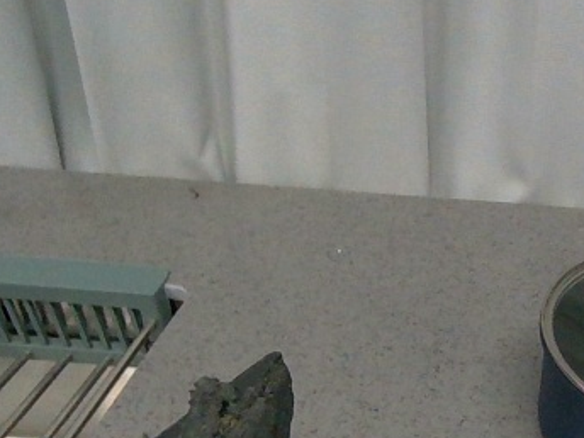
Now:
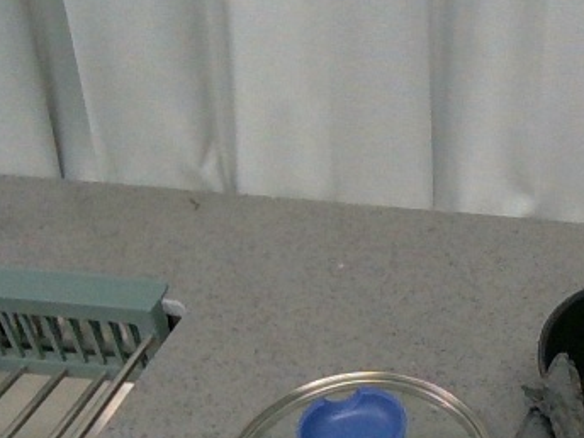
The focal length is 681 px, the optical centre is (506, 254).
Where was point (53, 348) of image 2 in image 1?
[58, 335]
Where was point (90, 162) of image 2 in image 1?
[91, 153]
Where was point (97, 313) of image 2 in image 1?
[101, 298]
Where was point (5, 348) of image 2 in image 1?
[11, 335]
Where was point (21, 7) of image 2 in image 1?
[21, 1]
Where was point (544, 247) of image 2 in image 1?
[538, 231]
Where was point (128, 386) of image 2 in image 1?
[131, 370]
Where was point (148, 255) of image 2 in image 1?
[150, 243]
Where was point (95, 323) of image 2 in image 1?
[99, 308]
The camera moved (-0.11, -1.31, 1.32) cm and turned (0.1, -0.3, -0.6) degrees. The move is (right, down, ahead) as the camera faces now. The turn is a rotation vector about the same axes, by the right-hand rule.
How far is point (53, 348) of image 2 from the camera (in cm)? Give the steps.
Same point in image 1: (58, 335)
Lens distortion: too large to triangulate
Depth ≈ 58.3 cm
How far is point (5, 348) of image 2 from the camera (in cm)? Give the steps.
Same point in image 1: (11, 335)
Lens distortion: too large to triangulate
Depth ≈ 57.9 cm
